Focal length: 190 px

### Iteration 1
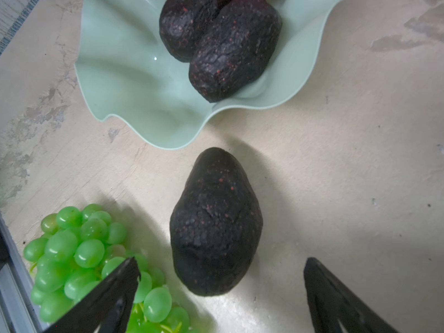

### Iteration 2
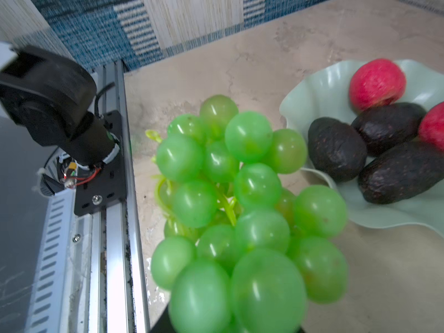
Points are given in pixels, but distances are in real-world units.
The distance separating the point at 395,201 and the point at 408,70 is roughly 6.7 inches.
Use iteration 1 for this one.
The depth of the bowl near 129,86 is 7.1 inches.
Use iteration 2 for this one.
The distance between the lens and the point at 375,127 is 8.4 inches.
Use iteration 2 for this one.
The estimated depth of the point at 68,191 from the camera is 11.7 inches.
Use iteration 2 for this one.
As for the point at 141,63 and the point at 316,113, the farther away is the point at 141,63.
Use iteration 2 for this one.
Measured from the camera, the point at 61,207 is 11.2 inches away.
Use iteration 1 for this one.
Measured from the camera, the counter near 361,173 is 5.4 inches away.
